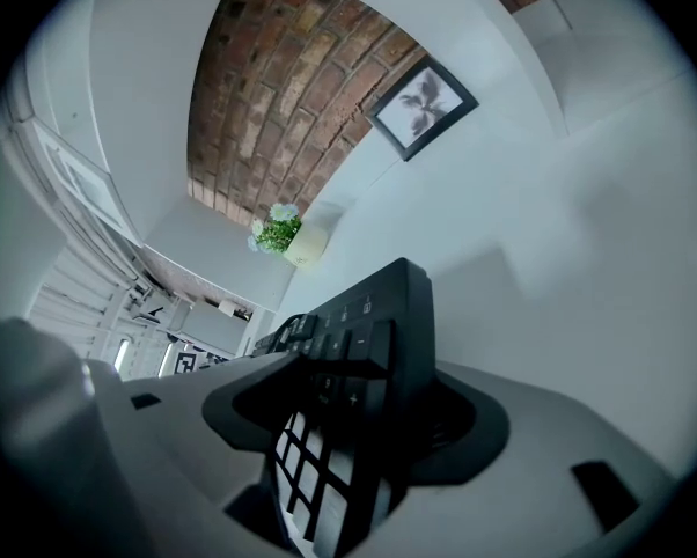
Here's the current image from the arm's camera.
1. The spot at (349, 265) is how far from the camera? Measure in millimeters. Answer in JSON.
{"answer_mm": 284}
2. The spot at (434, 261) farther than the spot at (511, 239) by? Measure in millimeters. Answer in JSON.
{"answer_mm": 54}
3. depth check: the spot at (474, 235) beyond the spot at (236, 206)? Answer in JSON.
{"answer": false}
